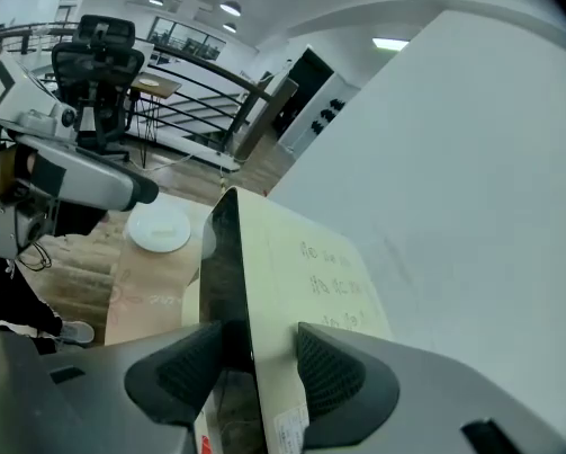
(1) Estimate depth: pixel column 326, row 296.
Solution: ~137 millimeters
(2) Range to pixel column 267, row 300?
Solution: ~99 millimeters
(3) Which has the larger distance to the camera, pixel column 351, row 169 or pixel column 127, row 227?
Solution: pixel column 351, row 169
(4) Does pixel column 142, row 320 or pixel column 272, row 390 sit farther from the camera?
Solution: pixel column 142, row 320
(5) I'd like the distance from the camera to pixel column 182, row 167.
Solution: ~1538 millimeters
